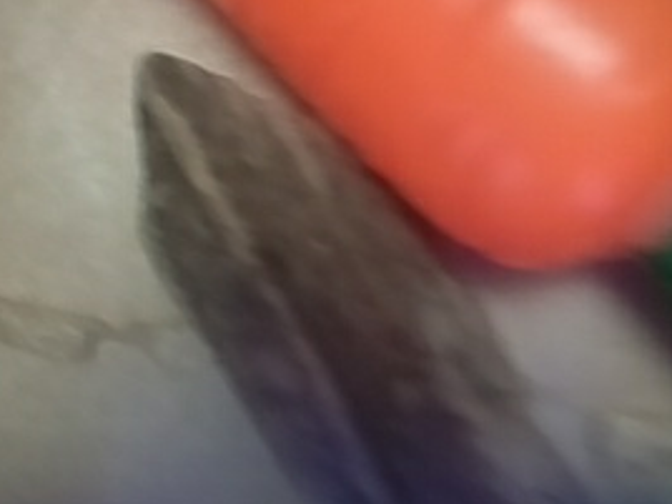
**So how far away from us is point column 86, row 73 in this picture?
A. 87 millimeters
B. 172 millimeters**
A

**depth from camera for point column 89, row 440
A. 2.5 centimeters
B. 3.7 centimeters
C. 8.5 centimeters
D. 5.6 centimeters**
C

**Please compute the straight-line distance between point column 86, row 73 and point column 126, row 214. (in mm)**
15 millimeters.

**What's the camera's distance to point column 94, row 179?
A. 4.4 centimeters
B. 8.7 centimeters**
B

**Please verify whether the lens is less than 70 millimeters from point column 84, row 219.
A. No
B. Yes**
A

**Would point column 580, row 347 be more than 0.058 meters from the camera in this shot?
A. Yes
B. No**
A

